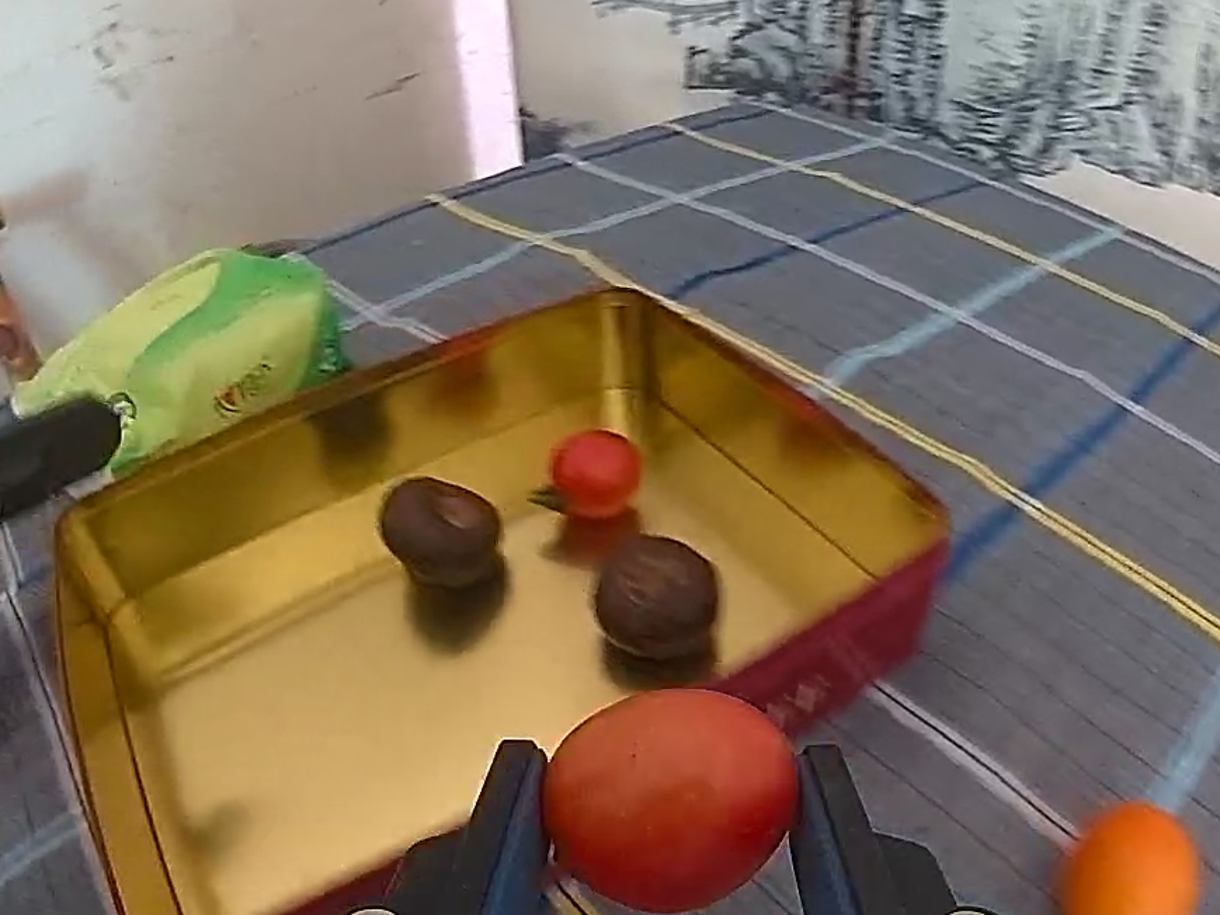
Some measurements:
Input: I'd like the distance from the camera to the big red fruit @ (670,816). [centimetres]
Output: Approx. 10 centimetres
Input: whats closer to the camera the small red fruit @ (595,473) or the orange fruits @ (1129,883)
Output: The orange fruits
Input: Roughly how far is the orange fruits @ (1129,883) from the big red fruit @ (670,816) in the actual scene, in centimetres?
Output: Approx. 14 centimetres
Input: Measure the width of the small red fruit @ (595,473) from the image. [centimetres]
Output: Approx. 3 centimetres
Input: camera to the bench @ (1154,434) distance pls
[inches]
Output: Approx. 14 inches
